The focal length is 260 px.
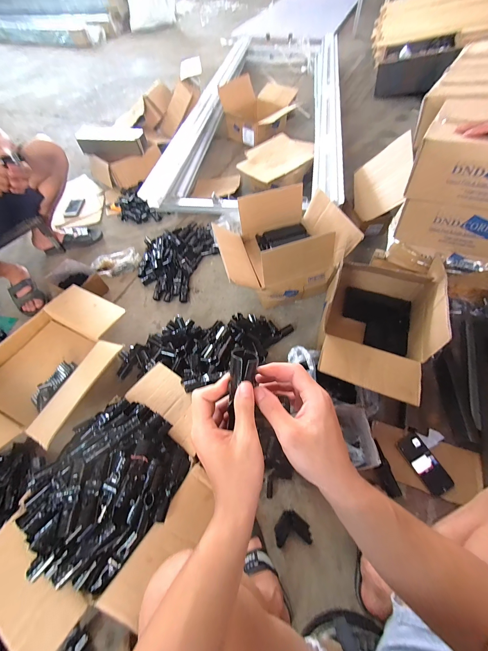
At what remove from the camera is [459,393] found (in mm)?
764

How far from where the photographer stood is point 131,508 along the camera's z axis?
54.6 centimetres

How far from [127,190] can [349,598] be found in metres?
1.932

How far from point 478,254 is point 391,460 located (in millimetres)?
617

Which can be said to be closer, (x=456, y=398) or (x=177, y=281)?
(x=456, y=398)

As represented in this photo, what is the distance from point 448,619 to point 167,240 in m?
1.258

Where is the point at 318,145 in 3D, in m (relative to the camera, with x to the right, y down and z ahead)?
(0.377, -0.909, 1.299)

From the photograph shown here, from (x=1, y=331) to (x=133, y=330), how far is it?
21.42 inches

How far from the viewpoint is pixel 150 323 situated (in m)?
1.039

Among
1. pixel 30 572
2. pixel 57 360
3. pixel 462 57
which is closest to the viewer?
pixel 30 572

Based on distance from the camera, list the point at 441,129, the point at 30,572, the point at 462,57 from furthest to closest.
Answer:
the point at 462,57, the point at 441,129, the point at 30,572

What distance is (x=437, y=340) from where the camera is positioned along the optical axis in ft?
2.193

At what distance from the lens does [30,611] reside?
49.7 cm

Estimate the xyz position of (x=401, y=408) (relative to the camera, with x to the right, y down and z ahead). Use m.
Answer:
(0.476, 0.250, 0.781)

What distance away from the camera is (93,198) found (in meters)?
1.525

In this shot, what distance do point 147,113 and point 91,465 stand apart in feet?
6.676

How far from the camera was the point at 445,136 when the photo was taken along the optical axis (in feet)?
1.989

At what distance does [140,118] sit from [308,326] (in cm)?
174.3

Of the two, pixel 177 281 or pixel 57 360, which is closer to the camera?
pixel 57 360

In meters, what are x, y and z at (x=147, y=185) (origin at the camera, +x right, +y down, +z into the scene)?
(-0.458, -0.661, 1.219)

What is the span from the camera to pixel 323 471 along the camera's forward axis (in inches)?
10.00

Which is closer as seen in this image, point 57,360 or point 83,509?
point 83,509

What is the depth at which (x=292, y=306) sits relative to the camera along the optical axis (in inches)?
40.61
